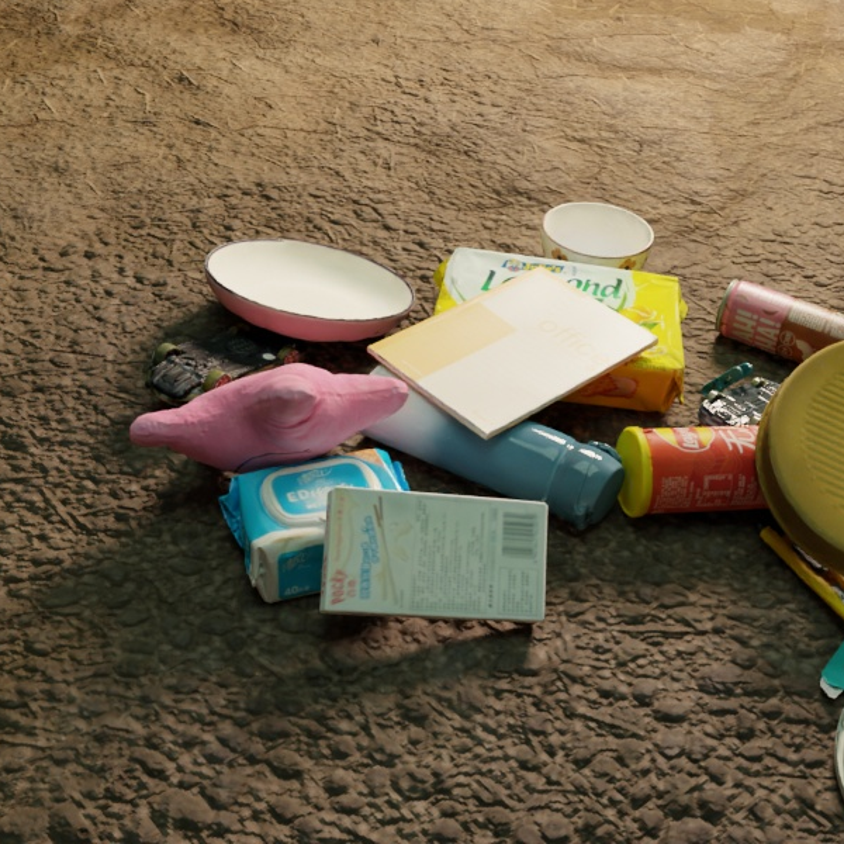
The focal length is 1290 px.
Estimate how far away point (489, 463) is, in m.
0.996
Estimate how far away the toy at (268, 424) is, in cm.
98.0
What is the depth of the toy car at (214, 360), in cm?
109.8
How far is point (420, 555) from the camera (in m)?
0.885
